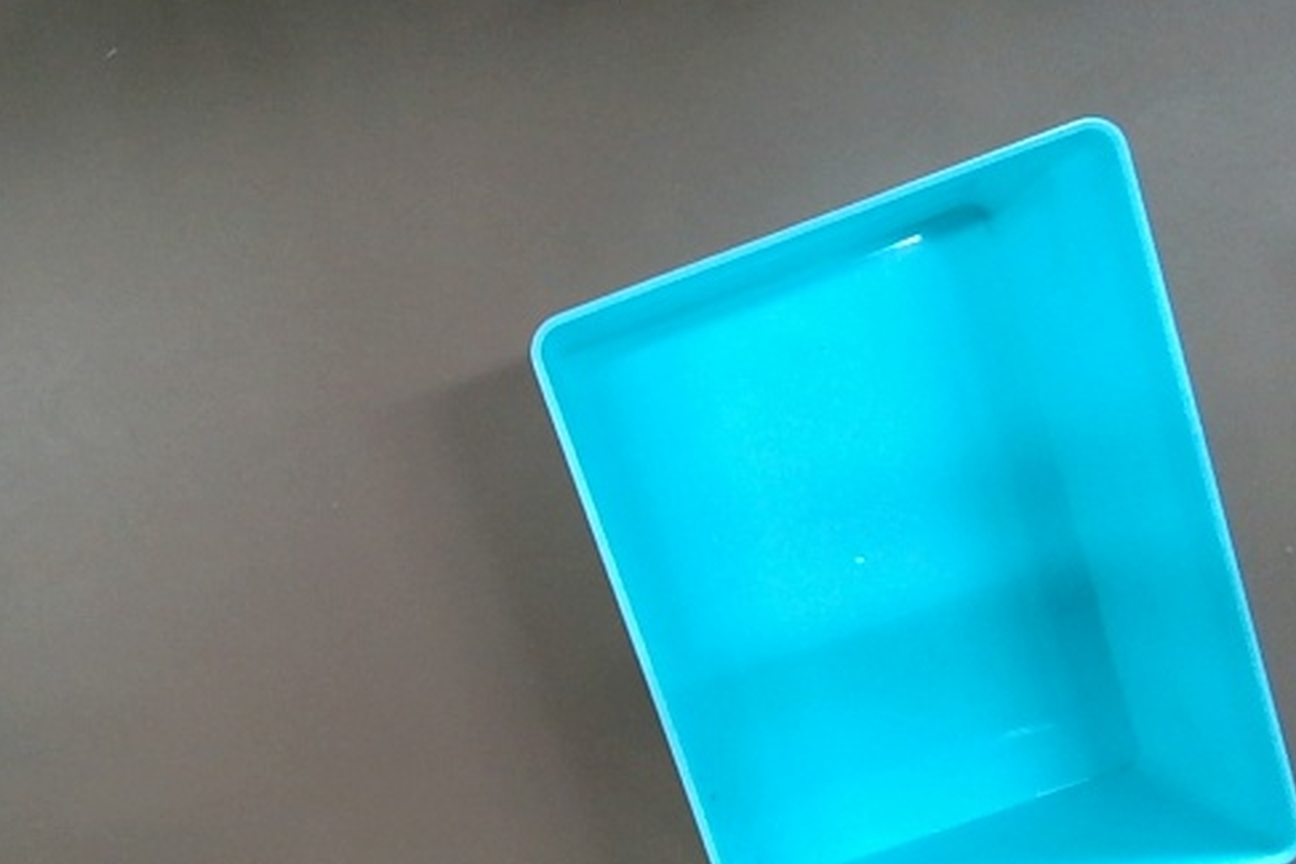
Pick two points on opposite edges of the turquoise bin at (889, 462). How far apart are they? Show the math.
Physical size ≈ 25.7 cm
Edges: (645, 672), (1212, 483)
Size in the image = sqrt((1212 - 645)^2 + (672 - 483)^2) = 598 px
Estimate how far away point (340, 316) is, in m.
0.505
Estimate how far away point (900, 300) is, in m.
0.498
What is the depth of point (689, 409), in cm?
50.8
